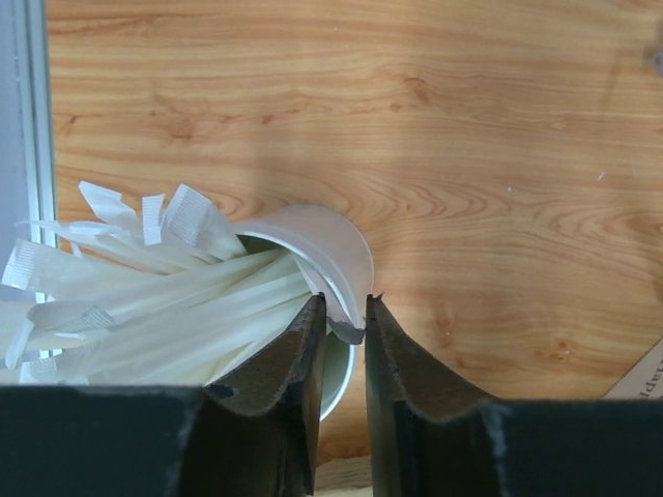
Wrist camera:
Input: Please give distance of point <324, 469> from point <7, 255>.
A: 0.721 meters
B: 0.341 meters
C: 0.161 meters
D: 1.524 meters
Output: B
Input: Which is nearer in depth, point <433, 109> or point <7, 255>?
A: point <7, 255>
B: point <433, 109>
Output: B
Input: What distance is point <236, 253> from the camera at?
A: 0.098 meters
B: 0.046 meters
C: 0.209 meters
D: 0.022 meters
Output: C
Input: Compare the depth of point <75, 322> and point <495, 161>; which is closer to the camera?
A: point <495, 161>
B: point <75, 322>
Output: B
